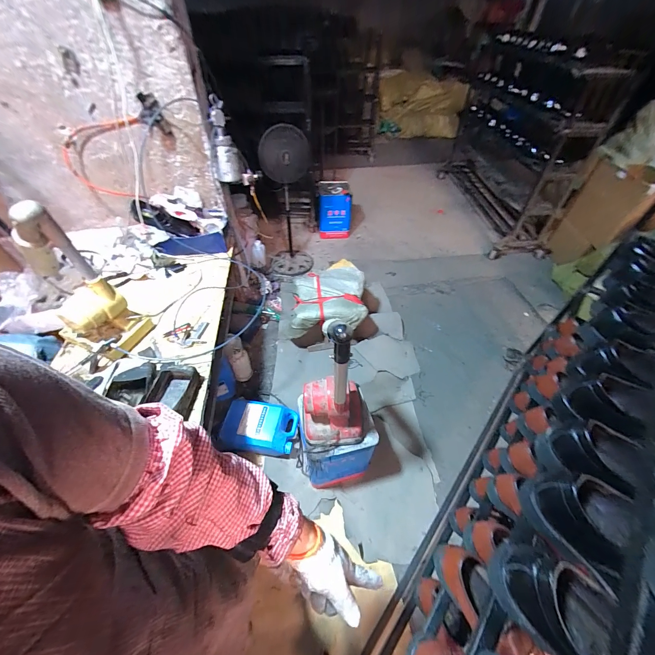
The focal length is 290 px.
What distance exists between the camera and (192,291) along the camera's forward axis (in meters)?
1.118

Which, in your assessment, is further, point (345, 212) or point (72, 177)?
point (345, 212)

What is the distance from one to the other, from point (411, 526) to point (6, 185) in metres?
2.020

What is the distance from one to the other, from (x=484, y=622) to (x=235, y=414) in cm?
101.0

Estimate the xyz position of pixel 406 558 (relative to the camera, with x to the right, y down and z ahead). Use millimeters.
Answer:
(275, 805, 1014)

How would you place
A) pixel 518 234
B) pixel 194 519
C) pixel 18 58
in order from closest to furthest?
pixel 194 519 < pixel 18 58 < pixel 518 234

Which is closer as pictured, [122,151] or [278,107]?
[122,151]

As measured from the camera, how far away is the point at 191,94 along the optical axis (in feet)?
3.304

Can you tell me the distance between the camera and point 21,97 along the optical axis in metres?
0.994

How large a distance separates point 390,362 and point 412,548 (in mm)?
772

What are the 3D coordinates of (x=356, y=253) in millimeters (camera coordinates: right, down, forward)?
(209, -529, 2079)

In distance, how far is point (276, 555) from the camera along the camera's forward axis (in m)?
0.346

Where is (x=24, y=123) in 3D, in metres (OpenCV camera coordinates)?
(-1.081, -0.727, 1.038)

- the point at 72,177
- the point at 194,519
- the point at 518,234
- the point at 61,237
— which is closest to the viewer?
the point at 194,519

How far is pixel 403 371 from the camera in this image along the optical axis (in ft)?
4.884

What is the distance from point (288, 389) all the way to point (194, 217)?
0.852 metres

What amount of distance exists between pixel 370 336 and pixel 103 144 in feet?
4.590

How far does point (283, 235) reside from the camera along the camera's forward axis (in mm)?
2063

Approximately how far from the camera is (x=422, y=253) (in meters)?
2.081

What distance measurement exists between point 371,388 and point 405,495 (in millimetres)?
475

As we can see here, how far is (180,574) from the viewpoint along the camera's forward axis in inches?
14.77

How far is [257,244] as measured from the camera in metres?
1.758

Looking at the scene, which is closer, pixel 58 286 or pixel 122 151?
pixel 122 151
